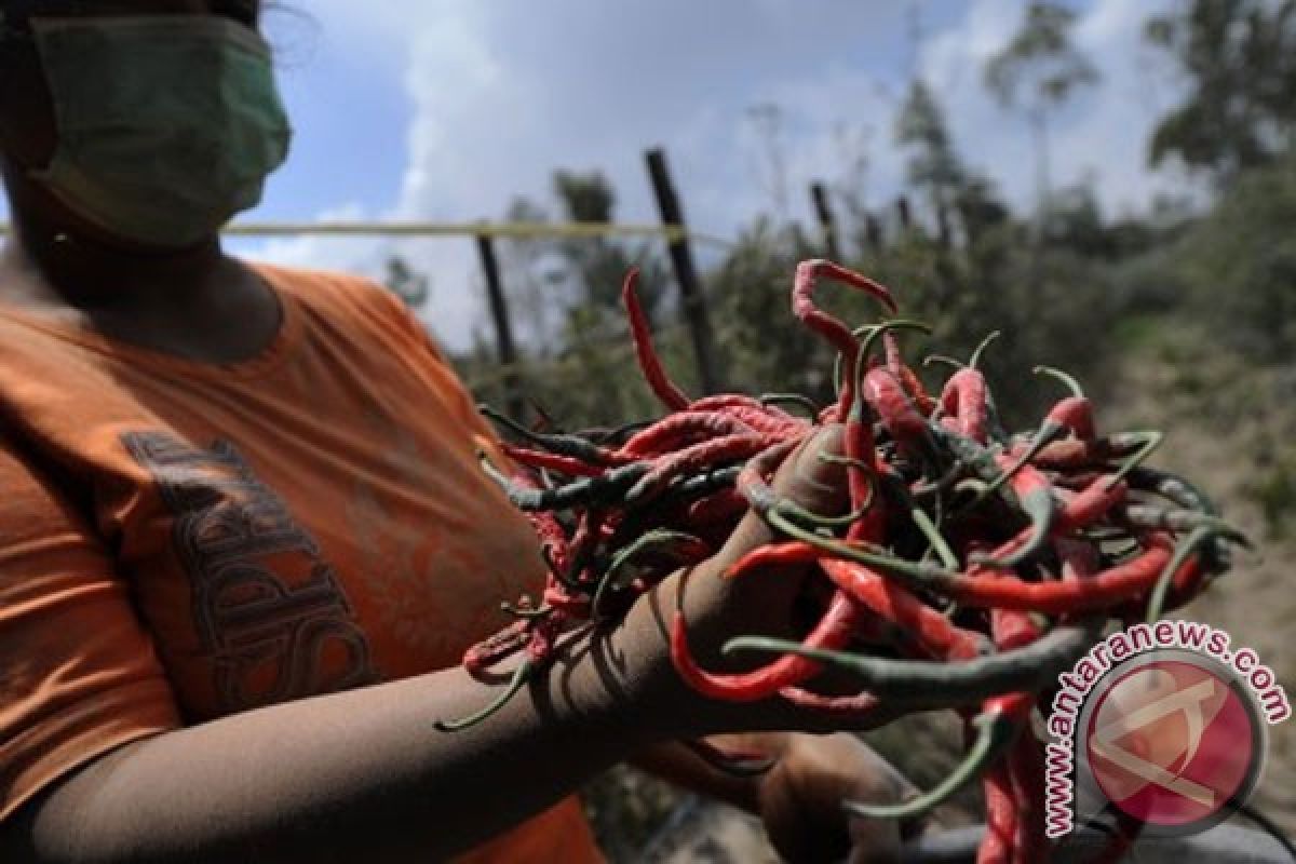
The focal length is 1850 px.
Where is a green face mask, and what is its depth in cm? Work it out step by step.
Position in the image: (161, 122)
Edges: (41, 63), (267, 174)
Apparent span = √((267 − 41)² + (174 − 63)²) = 252 px
True span ≈ 15.6 cm
Distance = focal length × true span / apparent span = 1850 × 15.6 / 252 = 114.5 cm
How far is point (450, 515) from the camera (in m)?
1.047
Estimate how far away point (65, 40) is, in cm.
111.1
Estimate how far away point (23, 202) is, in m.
1.125
